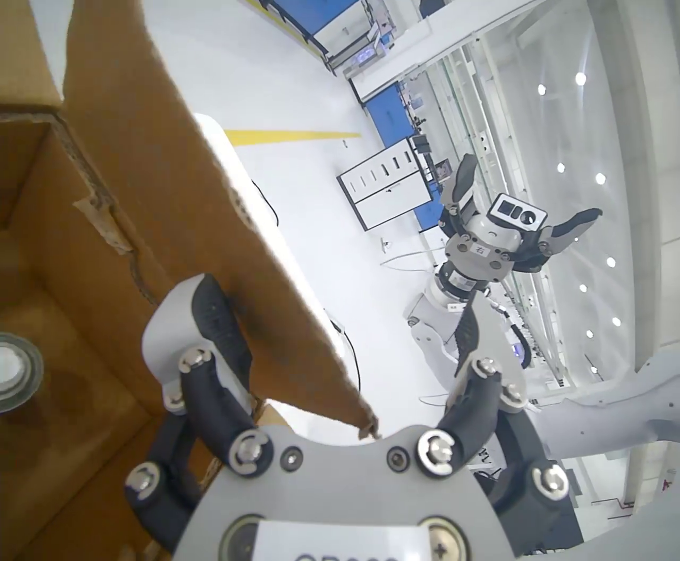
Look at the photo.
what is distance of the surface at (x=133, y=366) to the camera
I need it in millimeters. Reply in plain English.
Seen from the camera, the surface at (x=133, y=366) lies at a depth of 215 mm.

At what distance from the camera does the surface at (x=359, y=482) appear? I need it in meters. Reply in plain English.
The camera is separated from the surface at (x=359, y=482) by 0.053 m.

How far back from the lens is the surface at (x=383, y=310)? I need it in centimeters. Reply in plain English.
Seen from the camera, the surface at (x=383, y=310) lies at a depth of 272.1 cm.

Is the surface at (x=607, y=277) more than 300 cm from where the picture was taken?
yes

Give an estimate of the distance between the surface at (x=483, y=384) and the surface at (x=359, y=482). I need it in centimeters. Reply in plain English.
The surface at (x=359, y=482) lies at a distance from the surface at (x=483, y=384) of about 4.8 cm.

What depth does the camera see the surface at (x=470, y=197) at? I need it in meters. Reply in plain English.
The surface at (x=470, y=197) is at a depth of 0.273 m.

